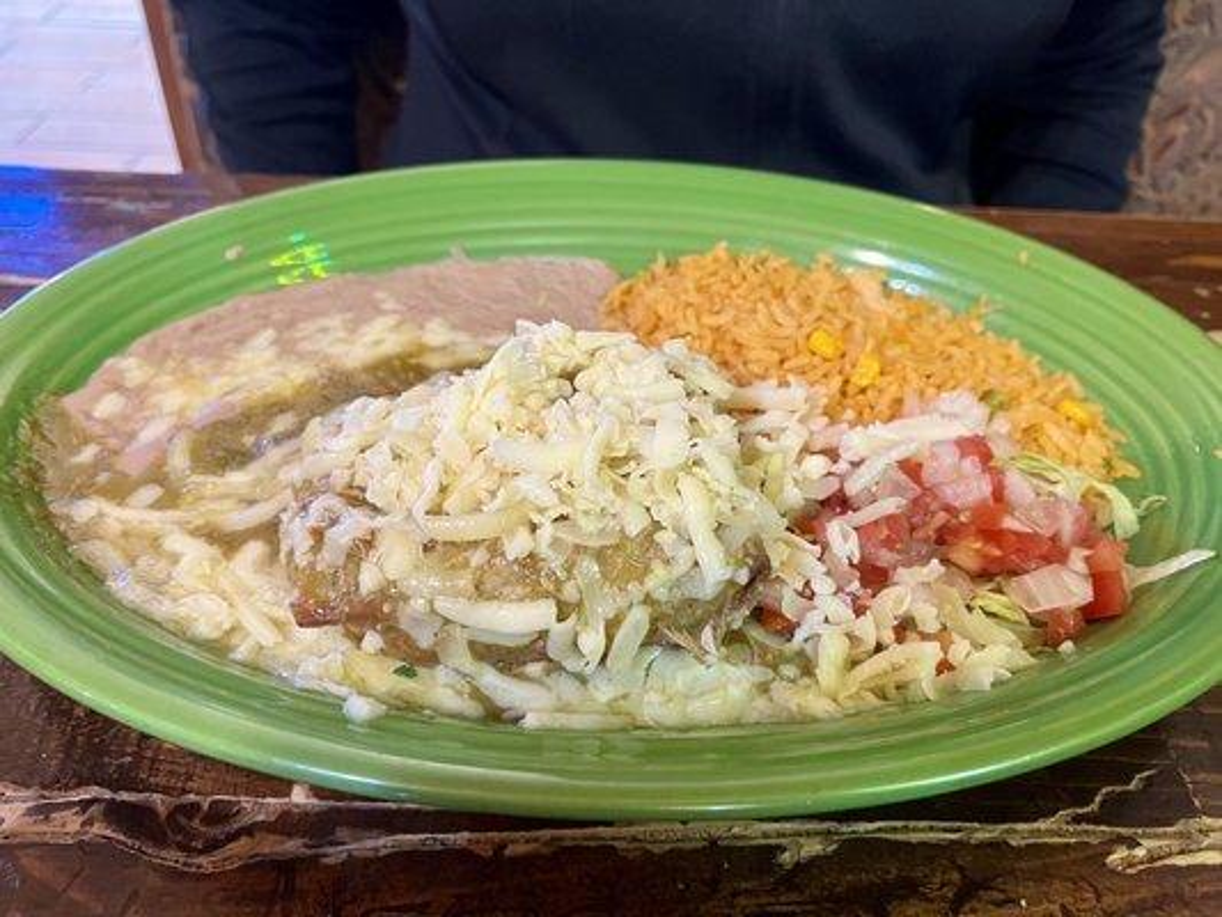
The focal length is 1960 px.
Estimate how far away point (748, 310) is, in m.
0.521
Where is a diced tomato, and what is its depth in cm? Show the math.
Pixel: (1106, 581)
Edges: (1103, 617), (1108, 539)
Size in pixels = √((1108 − 1103)² + (617 − 539)²) = 78 px
Real size ≈ 1.7 cm
Distance from the camera = focal length × real size ÷ size in pixels = 1960 × 1.7 ÷ 78 = 42.7 cm
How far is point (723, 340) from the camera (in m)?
0.515
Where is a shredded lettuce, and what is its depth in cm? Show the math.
Pixel: (1085, 489)
Edges: (1014, 457), (1140, 523)
Size in pixels = √((1140 − 1014)² + (523 − 457)²) = 142 px
Real size ≈ 3.4 cm
Distance from the camera = focal length × real size ÷ size in pixels = 1960 × 3.4 ÷ 142 = 46.9 cm
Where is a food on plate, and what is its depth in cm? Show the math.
Pixel: (576, 510)
Edges: (35, 445), (1209, 555)
Size in pixels = √((1209 − 35)² + (555 − 445)²) = 1179 px
Real size ≈ 26.2 cm
Distance from the camera = focal length × real size ÷ size in pixels = 1960 × 26.2 ÷ 1179 = 43.6 cm
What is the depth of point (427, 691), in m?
0.410
